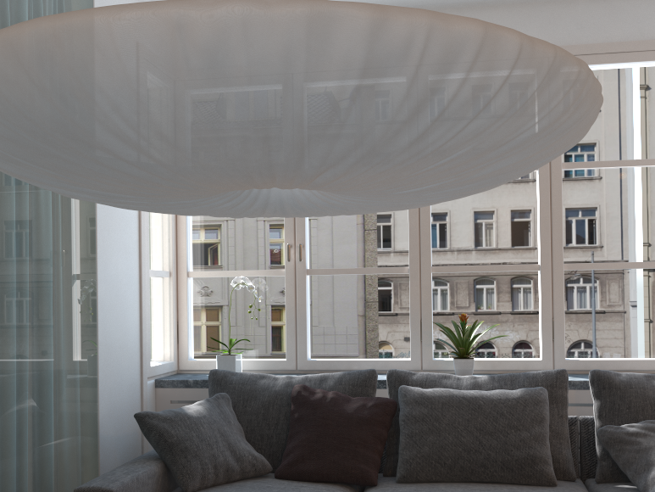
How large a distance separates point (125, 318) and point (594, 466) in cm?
228

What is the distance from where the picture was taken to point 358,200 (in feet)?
5.93

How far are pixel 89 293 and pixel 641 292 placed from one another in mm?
25095

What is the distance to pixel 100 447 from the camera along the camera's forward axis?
3298 millimetres

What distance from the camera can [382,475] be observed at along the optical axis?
131 inches

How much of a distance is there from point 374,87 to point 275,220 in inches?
2444

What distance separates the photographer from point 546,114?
4.49 ft

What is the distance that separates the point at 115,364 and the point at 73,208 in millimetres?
780

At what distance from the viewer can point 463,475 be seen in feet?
10.0

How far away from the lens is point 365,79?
116cm

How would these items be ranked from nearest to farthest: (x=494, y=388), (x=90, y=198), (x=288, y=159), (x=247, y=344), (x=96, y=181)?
(x=288, y=159)
(x=96, y=181)
(x=90, y=198)
(x=494, y=388)
(x=247, y=344)

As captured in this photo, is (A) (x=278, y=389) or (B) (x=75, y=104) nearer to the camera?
(B) (x=75, y=104)

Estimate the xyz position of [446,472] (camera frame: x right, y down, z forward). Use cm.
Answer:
(50, 95, 307)

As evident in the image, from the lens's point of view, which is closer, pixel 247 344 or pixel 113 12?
pixel 113 12

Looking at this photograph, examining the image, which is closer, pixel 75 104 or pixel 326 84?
pixel 326 84

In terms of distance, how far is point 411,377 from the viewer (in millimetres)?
3442

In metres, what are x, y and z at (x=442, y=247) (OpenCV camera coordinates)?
(9.14, 0.12, 59.36)

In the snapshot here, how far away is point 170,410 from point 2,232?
1.06 meters

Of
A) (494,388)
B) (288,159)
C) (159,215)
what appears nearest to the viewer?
(288,159)

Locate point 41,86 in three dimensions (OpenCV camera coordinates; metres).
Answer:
(-0.45, -0.25, 1.20)

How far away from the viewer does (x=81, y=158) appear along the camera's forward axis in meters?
1.40

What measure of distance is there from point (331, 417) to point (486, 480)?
2.33ft

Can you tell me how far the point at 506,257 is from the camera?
57223 millimetres
